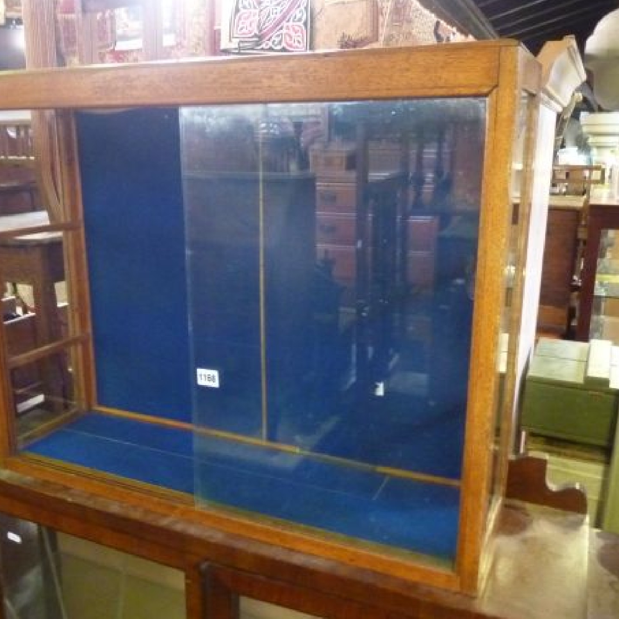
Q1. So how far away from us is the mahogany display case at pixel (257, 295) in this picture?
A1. 5.5 feet

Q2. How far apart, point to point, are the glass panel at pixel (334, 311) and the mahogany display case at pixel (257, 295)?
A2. 0.5 feet

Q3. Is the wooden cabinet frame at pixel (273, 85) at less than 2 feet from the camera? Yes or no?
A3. No

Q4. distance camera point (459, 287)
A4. 4.8 feet

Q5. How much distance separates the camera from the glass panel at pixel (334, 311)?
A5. 5.3 feet

